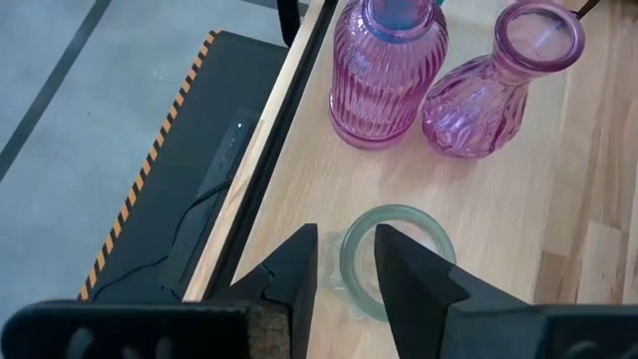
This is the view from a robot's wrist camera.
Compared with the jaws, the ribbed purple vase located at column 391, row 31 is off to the right.
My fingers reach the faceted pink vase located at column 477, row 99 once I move 8 cm right, 4 cm up and 9 cm forward.
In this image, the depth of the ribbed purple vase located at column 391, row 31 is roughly 15 cm.
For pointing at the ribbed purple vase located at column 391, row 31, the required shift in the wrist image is up.
